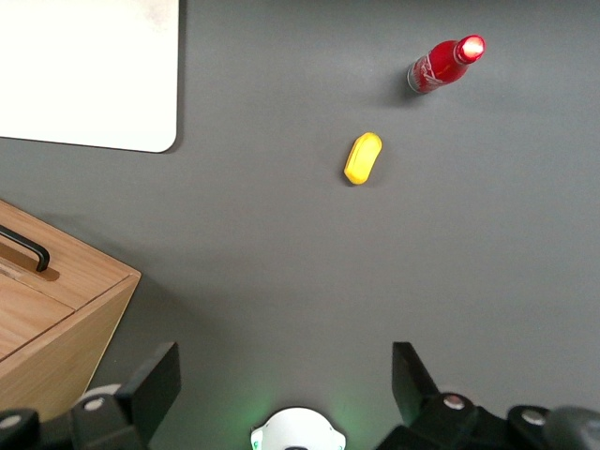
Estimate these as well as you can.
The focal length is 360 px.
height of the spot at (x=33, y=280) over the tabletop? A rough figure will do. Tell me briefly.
It's 6 in up.

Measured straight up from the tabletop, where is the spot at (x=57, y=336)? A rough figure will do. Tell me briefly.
It's 9 in up.

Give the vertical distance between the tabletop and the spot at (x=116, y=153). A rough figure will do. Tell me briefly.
Its height is 0 in.

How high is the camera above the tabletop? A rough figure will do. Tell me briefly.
It's 24 in up.

